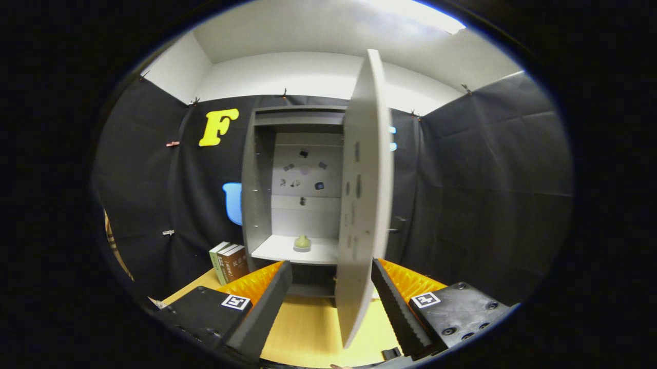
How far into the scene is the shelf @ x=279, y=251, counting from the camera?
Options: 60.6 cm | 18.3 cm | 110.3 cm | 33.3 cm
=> 60.6 cm
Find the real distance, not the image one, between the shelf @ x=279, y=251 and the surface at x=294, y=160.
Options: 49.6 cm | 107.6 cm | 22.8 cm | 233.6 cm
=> 49.6 cm
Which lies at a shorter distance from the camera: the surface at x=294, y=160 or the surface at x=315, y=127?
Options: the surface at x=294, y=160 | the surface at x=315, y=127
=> the surface at x=315, y=127
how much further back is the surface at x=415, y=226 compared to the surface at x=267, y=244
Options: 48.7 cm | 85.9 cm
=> 48.7 cm
